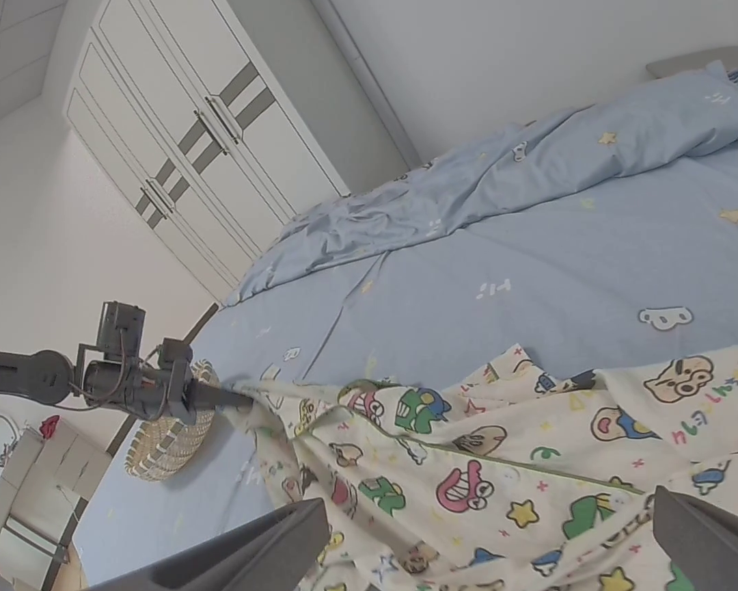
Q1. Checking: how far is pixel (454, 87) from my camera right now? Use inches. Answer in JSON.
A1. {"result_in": 57.0}

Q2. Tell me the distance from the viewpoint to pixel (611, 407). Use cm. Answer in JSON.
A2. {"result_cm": 20.4}

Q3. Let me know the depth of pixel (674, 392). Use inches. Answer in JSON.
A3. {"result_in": 6.7}

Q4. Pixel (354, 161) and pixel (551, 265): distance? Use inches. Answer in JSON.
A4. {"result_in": 48.8}

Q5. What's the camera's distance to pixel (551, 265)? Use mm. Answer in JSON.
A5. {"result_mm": 415}

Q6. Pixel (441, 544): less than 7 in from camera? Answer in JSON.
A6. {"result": false}

